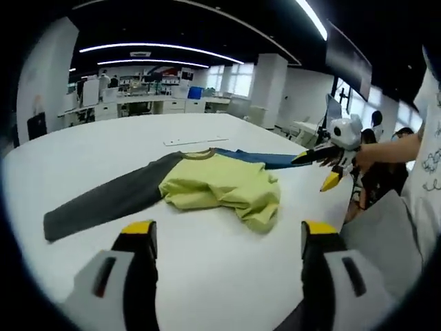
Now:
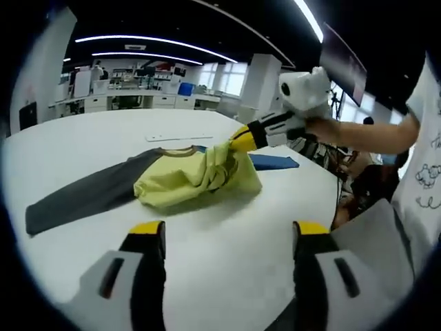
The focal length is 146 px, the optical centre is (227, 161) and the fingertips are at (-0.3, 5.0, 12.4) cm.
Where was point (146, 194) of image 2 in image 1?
[171, 195]
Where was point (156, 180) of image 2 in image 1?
[178, 182]
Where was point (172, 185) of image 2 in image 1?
[194, 186]
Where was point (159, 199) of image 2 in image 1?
[182, 200]
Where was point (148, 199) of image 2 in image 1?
[173, 200]
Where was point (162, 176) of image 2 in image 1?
[183, 179]
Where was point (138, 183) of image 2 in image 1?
[162, 184]
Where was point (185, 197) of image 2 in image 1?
[206, 198]
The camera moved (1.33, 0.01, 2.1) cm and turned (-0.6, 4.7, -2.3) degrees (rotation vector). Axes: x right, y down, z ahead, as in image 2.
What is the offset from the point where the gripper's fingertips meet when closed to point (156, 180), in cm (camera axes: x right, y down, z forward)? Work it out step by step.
Match in image 1: (178, 182)
Lens distortion: small
Without the rotation = (178, 182) rotated by (0.6, -4.7, 2.3) degrees = (164, 179)
Shift in x = 164 − 156 = 8 px, too small to triangulate
Estimated depth ≈ 26.5 cm
Right of the camera ≈ -14.3 cm
Down from the camera ≈ 3.8 cm
Offset = (right, down, depth) − fingertips = (-14.3, 3.8, 26.5) − (-0.3, 5.0, 12.4) = (-14.0, -1.2, 14.1) cm
Would closing now pinch that exact spot? no
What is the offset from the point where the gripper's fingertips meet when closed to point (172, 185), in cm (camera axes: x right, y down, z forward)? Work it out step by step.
Match in image 1: (194, 186)
Lens distortion: small
Without the rotation = (194, 186) rotated by (0.6, -4.7, 2.3) degrees = (180, 183)
Shift in x = 180 − 172 = 8 px, too small to triangulate
Estimated depth ≈ 27.8 cm
Right of the camera ≈ -11.1 cm
Down from the camera ≈ 4.8 cm
Offset = (right, down, depth) − fingertips = (-11.1, 4.8, 27.8) − (-0.3, 5.0, 12.4) = (-10.8, -0.2, 15.4) cm
Would closing now pinch that exact spot? no
